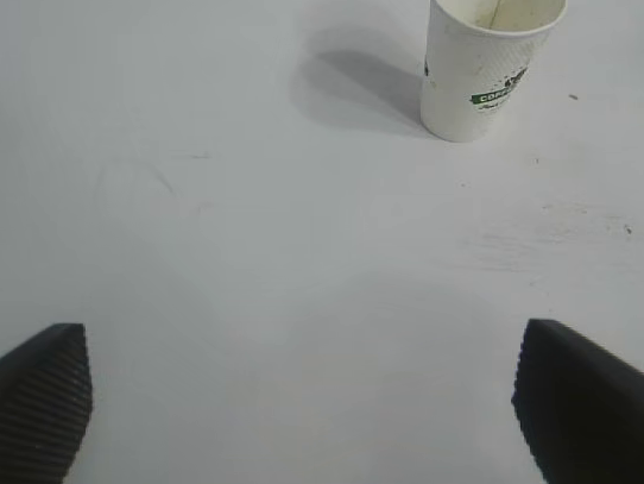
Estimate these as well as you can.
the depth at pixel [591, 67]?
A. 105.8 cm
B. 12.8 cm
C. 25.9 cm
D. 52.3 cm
D. 52.3 cm

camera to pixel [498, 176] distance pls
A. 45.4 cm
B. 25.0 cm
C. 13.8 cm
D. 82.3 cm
A. 45.4 cm

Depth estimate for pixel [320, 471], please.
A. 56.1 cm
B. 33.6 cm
B. 33.6 cm

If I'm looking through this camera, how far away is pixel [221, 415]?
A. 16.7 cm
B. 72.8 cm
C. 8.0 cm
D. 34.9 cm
D. 34.9 cm

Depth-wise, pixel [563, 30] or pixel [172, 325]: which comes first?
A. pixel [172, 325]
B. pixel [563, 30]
A. pixel [172, 325]

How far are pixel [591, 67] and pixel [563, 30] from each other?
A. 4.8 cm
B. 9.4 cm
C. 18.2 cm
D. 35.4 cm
A. 4.8 cm

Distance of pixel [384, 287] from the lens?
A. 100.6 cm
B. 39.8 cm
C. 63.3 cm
B. 39.8 cm

